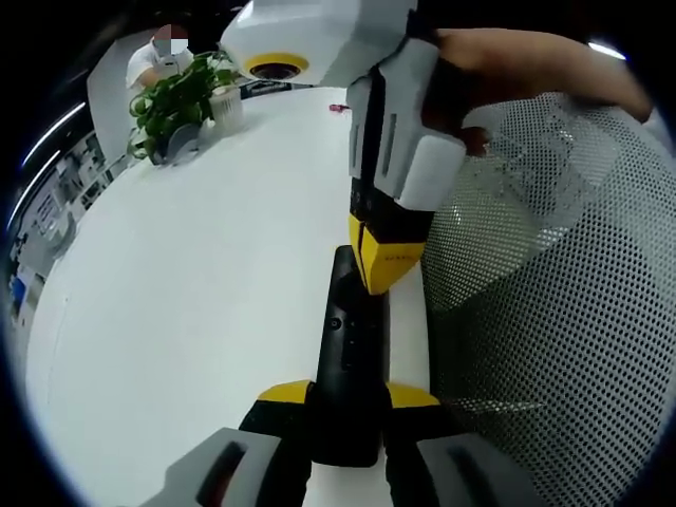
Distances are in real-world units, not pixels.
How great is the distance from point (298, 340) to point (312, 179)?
207 mm

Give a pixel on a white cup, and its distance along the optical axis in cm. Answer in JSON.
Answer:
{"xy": [225, 106], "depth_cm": 37.1}

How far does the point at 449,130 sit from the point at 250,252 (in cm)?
18.3

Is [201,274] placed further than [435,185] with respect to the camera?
Yes

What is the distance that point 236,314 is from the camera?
0.153 metres

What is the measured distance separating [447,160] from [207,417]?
7.64 inches

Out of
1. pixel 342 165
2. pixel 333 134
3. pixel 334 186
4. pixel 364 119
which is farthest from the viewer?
pixel 333 134

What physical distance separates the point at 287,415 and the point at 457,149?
119 millimetres

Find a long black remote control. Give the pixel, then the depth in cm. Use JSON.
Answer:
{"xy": [343, 327], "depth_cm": 13.5}

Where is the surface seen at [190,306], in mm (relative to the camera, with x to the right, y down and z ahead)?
(-138, 30, 155)

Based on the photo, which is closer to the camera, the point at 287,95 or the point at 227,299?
the point at 227,299

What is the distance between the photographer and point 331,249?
191 millimetres

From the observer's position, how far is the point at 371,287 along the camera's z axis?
12.9 centimetres

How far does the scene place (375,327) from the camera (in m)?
0.135

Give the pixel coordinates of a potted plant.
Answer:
(174, 106)

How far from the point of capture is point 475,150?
0.090 metres

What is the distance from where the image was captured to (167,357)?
12.6 centimetres

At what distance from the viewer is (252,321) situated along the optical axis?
0.494 feet

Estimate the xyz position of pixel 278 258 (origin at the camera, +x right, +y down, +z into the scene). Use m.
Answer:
(-0.062, -0.012, 0.187)

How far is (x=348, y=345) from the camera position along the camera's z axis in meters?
0.128
